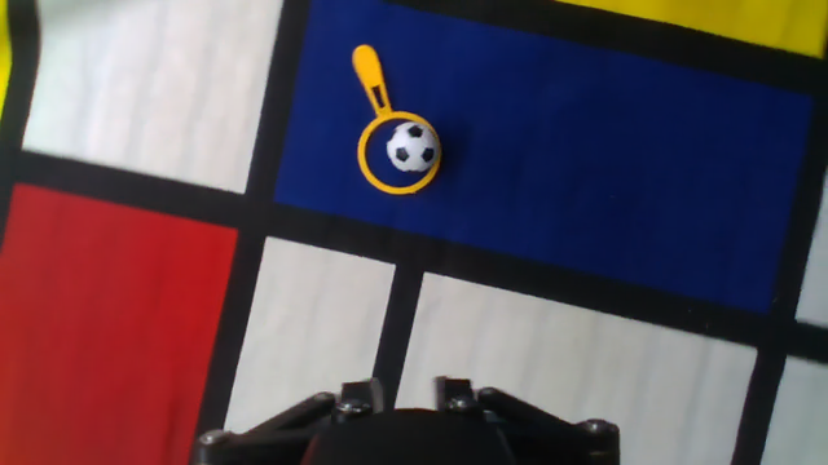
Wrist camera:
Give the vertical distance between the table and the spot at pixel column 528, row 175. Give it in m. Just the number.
0.000
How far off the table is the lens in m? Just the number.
0.428
